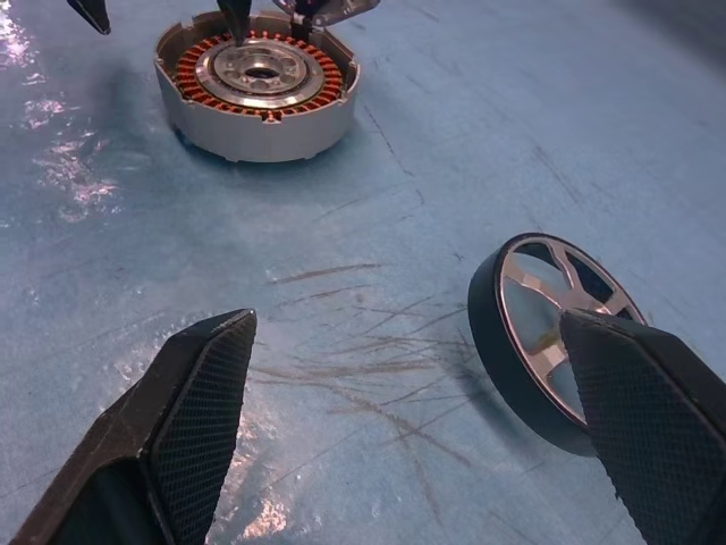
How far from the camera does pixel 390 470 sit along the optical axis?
0.151 m

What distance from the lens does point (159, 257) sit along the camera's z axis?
0.592 ft

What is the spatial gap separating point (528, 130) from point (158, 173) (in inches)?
8.48

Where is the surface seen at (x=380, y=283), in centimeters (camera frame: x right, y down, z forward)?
(1.1, 0.4, 19.3)

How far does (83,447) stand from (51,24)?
0.941ft

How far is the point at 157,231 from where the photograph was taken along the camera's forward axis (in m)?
0.188

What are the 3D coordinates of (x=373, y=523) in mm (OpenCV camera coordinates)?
(6, 79, 141)

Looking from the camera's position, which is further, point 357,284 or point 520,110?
point 520,110

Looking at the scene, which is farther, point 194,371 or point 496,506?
point 496,506

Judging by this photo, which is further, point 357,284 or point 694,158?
point 694,158

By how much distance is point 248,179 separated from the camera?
214 mm

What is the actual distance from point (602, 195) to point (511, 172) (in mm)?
56

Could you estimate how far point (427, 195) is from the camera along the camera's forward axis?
229mm

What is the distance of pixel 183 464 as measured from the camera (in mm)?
66

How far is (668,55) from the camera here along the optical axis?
1.229ft

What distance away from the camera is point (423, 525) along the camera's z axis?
14.3 cm

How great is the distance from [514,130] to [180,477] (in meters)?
0.270
